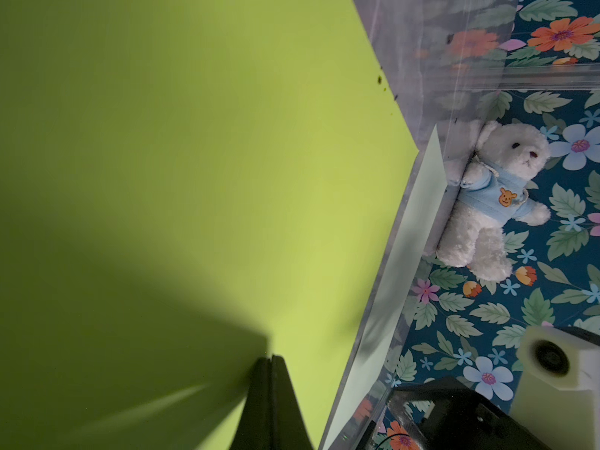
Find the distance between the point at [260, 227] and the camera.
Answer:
0.07 m
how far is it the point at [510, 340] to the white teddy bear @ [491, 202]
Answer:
0.30 m
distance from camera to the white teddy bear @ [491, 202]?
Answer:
0.56 m
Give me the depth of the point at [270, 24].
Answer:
0.06 m
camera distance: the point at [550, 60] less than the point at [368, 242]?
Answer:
no
